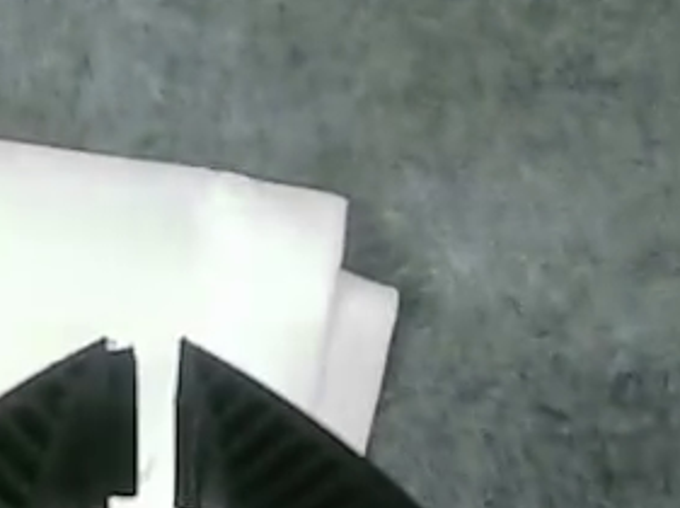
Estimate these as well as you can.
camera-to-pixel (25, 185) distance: 5.9 inches
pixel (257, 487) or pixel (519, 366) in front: Pixel (257, 487)
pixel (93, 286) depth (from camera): 6.1 inches
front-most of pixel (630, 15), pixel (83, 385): Pixel (83, 385)
